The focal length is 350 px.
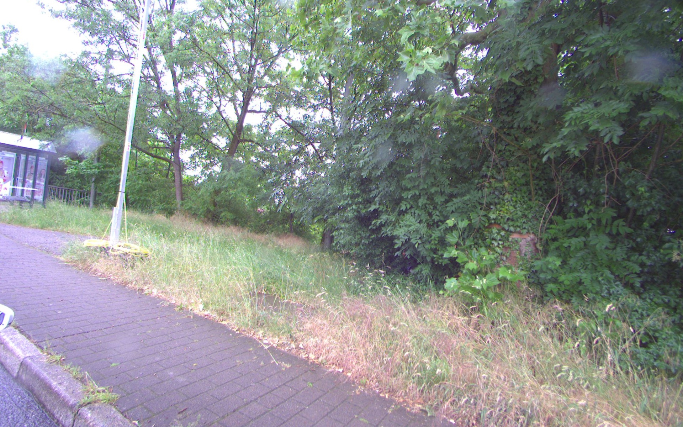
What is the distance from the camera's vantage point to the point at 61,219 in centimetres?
1127

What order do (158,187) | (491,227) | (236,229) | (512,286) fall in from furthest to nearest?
1. (158,187)
2. (236,229)
3. (491,227)
4. (512,286)

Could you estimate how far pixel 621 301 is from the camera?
3452mm

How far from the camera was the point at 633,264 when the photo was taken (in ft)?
11.2

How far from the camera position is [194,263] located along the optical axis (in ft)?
19.9

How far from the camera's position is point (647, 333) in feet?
10.4

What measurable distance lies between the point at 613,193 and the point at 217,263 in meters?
6.03

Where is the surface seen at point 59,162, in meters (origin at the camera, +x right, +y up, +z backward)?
(-15.72, 3.22, -19.43)

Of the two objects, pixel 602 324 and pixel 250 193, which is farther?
pixel 250 193

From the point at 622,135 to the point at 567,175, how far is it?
86 centimetres

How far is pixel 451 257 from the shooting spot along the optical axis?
13.0 ft

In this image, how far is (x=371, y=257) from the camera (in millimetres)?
6273

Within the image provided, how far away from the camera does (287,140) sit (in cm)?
1262

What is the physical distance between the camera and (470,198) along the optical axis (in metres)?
4.17

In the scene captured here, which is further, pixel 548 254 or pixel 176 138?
pixel 176 138

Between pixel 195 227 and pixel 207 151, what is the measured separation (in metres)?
6.92

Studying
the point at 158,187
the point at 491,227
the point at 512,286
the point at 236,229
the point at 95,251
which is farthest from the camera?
the point at 158,187

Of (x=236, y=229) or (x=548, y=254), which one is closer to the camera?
(x=548, y=254)

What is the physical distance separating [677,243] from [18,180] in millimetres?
21198

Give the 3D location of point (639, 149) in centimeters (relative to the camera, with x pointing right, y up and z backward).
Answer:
(280, 67, -332)

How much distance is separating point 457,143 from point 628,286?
248 centimetres

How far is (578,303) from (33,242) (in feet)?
34.8

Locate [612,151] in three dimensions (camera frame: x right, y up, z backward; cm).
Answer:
(279, 71, -364)
